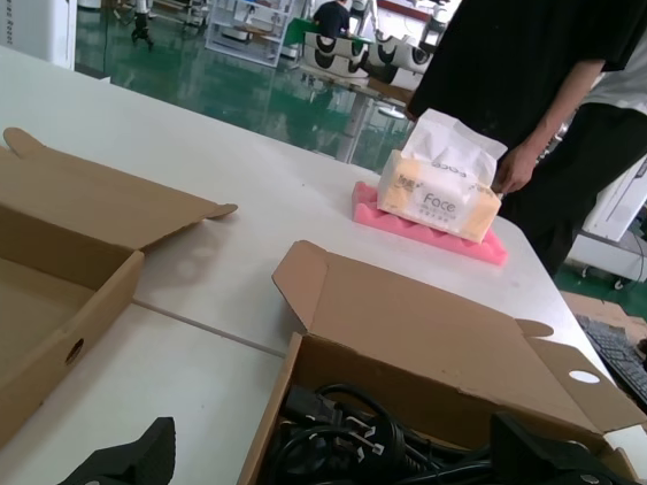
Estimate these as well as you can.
- If you measured from the camera, would the point at (309, 158) or the point at (638, 352) be closer? Tell me briefly.
- The point at (309, 158) is in front.
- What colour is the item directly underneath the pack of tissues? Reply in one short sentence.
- It is pink.
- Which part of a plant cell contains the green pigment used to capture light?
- The chloroplast
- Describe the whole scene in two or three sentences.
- A white table in a workshop or lab holds two open cardboard boxes, one of them containing black cables, along with a pack of tissues. People in dark clothes stand beside the table, and more equipment and a seated person are visible in the background. The floor is a shiny green.
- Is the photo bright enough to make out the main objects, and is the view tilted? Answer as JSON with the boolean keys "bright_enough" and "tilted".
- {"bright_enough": true, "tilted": true}
- Is the point at (615, 202) located more distant from the camera compared to the tissue box seen at (441, 192)? True or false?
- true
- Report the depth value at the point at (137, 117). Tell me briefly.
- 31.2 inches from the camera.
- Of the point at (341, 181) and the point at (104, 47), which one is farther from the camera? Tell me briefly.
- I think the point at (104, 47).
